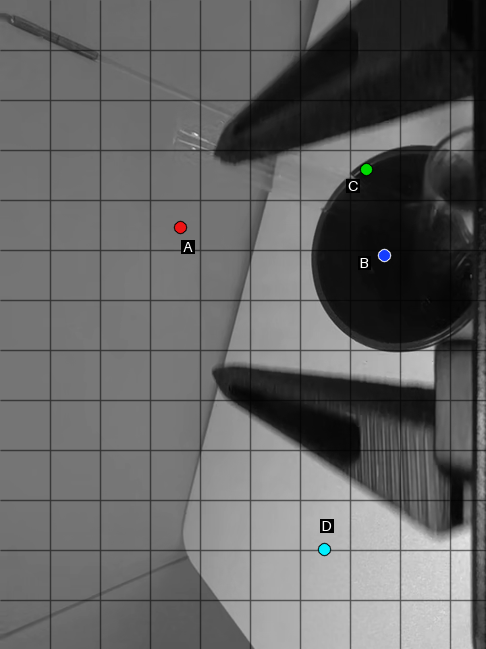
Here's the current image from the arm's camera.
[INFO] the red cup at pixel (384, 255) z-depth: 23 cm
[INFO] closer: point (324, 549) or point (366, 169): point (366, 169)
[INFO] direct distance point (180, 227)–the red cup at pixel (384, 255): 16 cm
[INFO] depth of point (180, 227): 32 cm
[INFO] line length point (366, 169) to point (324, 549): 27 cm
